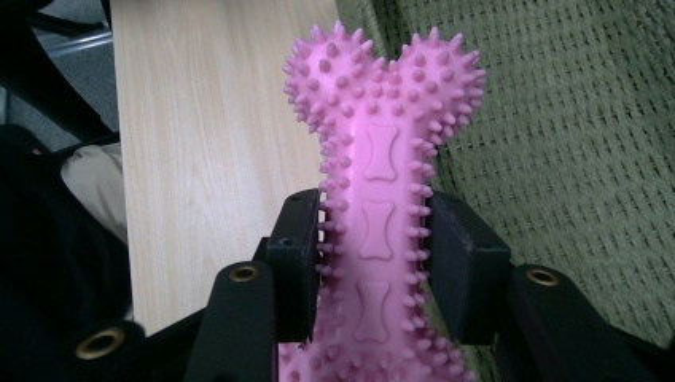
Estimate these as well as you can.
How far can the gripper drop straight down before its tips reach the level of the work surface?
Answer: 17.9 centimetres.
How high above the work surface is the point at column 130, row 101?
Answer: 0.0 centimetres.
